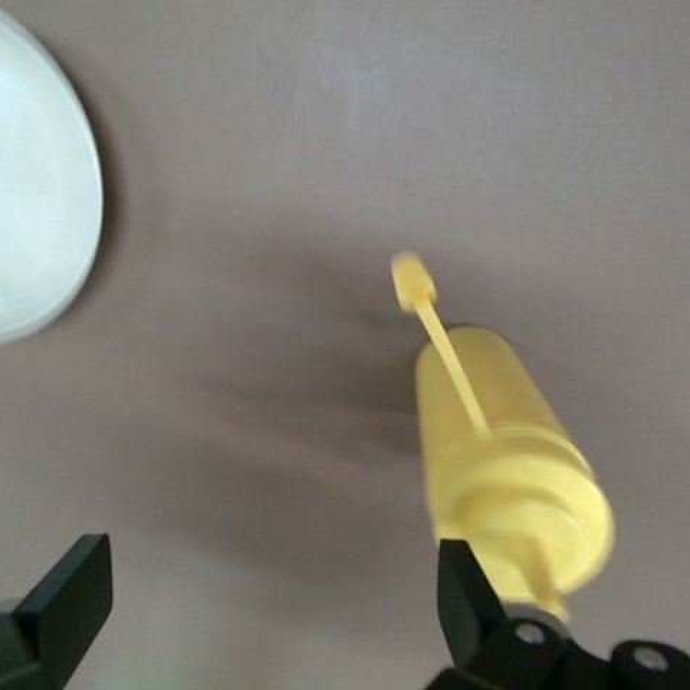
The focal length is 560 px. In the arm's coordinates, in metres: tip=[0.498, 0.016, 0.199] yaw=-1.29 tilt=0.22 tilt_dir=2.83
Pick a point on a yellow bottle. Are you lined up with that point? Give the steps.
Yellow bottle: pixel (508, 473)
Where the gripper would land: (335, 348)
Error right in the image ≈ 0.072 m
Error up in the image ≈ 0.011 m, ignoring height (the point only appears below the landing spot because of the viewpoint)
Image right, in the arm's axes = (cos(yaw), sin(yaw)) = (cos(-1.29), sin(-1.29)) = (0.277, -0.961)
Image up, in the arm's axes = (-sin(yaw), cos(yaw)) = (0.961, 0.277)
Move = error right × image right + error up × image up = 0.072 × (0.277, -0.961) + 0.011 × (0.961, 0.277) = (0.031, -0.066) m
Goal = tip + move = (0.498, 0.016) + (0.031, -0.066) = (0.529, -0.050) m
Length of the move = √(0.031² + (-0.066)²) = 0.073 m
Lined up (within 0.02 m)? 0.073 ≥ 0.02, so no
